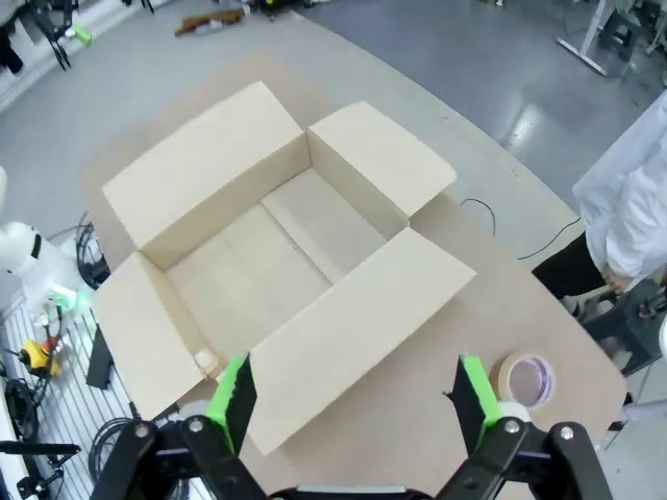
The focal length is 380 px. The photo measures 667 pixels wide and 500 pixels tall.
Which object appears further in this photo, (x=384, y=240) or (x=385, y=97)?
(x=385, y=97)

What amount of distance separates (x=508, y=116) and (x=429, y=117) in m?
0.499

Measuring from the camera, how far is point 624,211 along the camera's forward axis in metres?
0.610

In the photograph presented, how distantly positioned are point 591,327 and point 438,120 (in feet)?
4.399

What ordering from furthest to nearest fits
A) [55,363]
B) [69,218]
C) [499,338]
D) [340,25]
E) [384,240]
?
1. [340,25]
2. [69,218]
3. [55,363]
4. [384,240]
5. [499,338]

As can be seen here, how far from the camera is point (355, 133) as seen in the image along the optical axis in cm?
59.7

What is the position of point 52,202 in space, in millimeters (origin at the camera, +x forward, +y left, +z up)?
(1878, 1797, 365)

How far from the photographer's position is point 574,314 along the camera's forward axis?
139.8 cm

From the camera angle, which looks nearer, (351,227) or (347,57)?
(351,227)

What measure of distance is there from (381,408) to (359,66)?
7.196ft

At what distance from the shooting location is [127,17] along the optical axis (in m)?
2.844

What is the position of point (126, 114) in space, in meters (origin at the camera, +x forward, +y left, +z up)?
(2.139, 1.419, 0.998)

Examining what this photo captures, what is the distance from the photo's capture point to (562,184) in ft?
5.612

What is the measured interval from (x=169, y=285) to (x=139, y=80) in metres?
2.490

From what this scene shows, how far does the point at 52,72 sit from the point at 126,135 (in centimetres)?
334.8

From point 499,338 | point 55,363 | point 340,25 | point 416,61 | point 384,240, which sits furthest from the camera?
point 340,25

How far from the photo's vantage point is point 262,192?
66.2cm

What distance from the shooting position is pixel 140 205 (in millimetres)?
548

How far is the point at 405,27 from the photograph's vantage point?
7.735 ft

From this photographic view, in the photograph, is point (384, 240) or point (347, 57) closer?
point (384, 240)

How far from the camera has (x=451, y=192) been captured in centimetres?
171.2

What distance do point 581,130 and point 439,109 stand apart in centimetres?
95.5

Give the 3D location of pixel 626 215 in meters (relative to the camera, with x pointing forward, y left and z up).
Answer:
(0.602, -0.613, 0.093)
